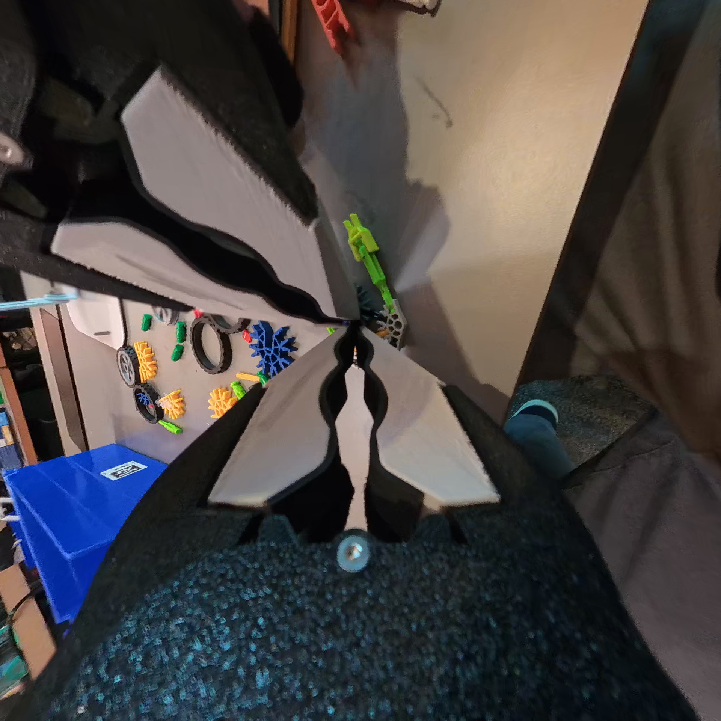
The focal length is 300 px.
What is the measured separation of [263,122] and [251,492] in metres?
0.077

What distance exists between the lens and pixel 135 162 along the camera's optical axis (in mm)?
64

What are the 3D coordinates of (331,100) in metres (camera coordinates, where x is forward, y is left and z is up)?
(0.135, 0.013, 0.116)

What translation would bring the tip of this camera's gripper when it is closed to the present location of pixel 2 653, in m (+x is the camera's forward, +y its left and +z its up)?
(2.230, 2.820, -2.326)

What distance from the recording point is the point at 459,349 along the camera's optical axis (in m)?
0.129

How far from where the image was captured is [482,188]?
0.363 ft

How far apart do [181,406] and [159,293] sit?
8.45 inches

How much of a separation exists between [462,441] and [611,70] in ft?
0.372

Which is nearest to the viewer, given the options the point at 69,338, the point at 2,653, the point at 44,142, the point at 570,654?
the point at 570,654

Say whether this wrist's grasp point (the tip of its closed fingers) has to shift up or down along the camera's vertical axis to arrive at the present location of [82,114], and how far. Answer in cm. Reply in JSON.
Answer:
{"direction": "up", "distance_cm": 3.1}

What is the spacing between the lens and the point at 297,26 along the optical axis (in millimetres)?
135

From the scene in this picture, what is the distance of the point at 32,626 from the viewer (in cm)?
52.4

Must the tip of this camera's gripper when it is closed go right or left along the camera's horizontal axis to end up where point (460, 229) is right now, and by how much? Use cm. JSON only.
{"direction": "right", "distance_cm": 3.9}

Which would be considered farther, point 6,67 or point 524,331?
point 524,331

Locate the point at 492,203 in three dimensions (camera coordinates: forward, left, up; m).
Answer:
(0.110, -0.048, 0.057)

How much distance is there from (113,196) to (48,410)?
2018mm

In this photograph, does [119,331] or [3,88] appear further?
[119,331]

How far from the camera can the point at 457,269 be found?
0.399ft

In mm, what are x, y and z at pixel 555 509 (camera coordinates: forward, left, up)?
(62, -40, -30)

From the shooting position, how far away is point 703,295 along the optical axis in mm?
155

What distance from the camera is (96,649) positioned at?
44mm

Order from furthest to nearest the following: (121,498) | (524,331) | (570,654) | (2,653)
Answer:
(2,653) → (121,498) → (524,331) → (570,654)

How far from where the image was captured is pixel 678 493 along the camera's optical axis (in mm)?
203

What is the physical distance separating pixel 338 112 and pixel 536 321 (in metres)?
0.123

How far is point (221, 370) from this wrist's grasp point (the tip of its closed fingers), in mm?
130

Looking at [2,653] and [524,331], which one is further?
[2,653]

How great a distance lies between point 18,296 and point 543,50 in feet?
5.404
